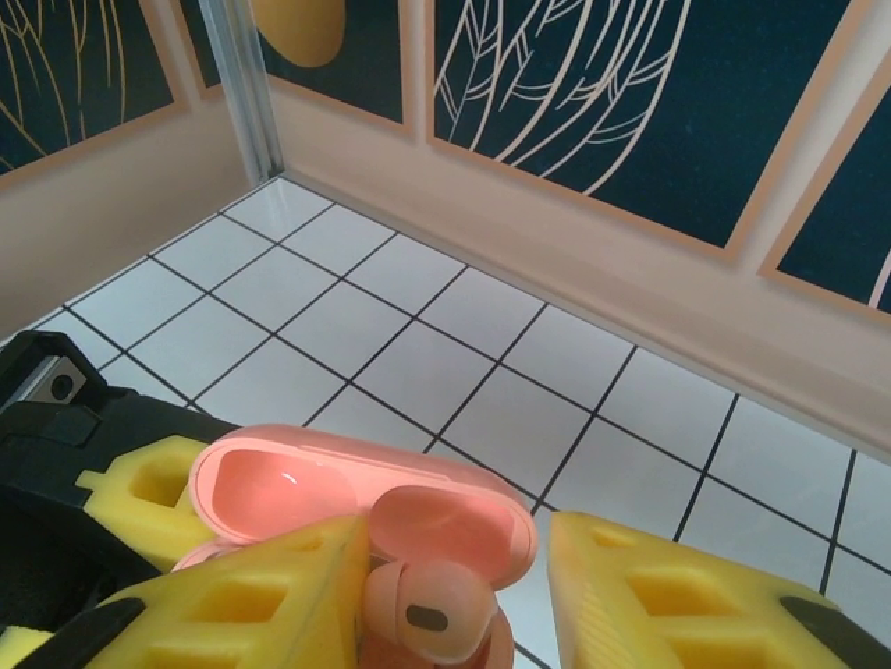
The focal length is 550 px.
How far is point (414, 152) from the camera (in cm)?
61.3
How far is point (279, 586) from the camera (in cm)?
6.9
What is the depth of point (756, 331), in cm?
49.5
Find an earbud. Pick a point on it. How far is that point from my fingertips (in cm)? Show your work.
Where the fingertips would meet: pixel (457, 543), depth ≈ 9.3 cm
Earbud: pixel (435, 609), depth ≈ 8.1 cm
Ahead = object depth - fingertip depth = 8.1 - 9.3 = -1.2 cm
Right of the fingertips ≈ -0.4 cm
Down from the fingertips ≈ 0.5 cm
Distance = √(ahead² + right² + down²) = √((-1.2)² + (-0.4)² + 0.5²) = 1.4 cm
